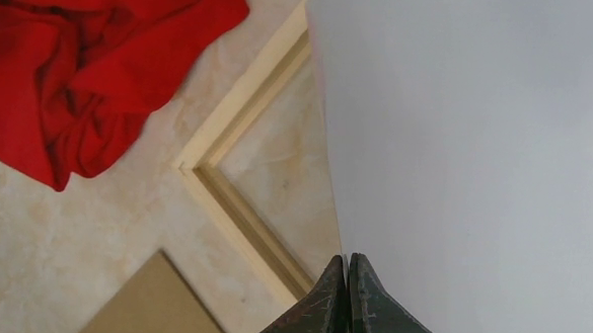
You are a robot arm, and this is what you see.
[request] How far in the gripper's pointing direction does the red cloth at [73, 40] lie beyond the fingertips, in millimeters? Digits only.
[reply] 185
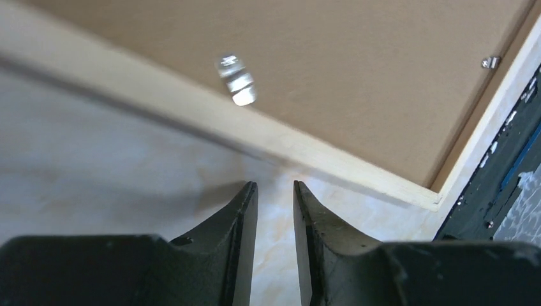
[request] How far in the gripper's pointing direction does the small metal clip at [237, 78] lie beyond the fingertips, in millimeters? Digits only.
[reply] 23
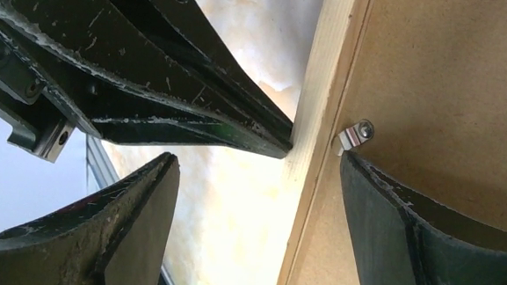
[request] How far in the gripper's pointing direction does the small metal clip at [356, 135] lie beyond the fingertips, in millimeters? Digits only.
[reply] 6
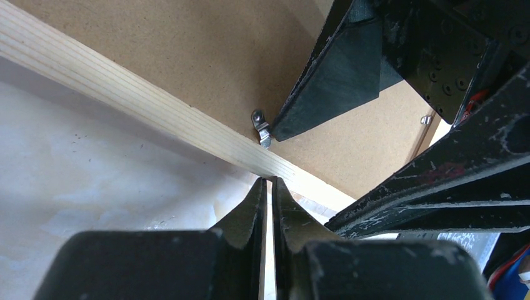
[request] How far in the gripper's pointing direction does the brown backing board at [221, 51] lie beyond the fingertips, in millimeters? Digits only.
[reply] 33
